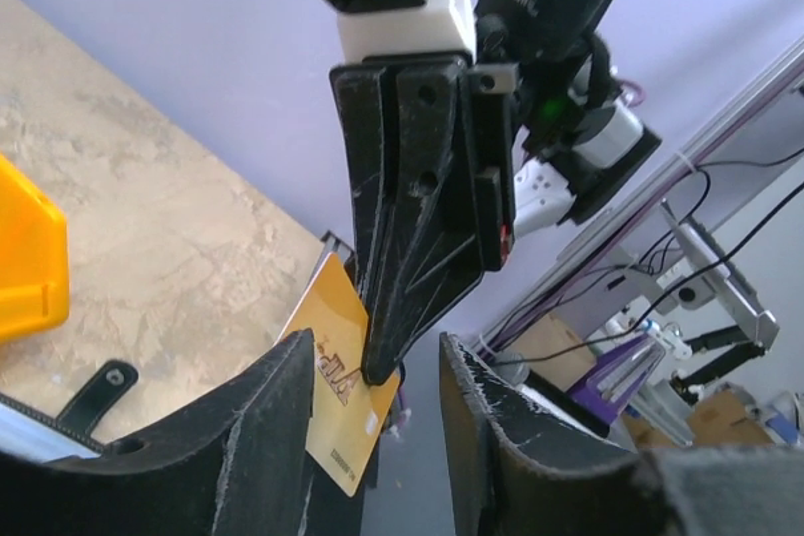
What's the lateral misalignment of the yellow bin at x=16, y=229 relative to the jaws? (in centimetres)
Left by 22.2 cm

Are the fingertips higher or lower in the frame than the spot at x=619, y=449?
Higher

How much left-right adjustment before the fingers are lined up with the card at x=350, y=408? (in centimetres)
Left by 1.1 cm

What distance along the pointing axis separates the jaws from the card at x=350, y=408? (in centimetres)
0.6 cm

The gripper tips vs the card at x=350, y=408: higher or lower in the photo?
Higher

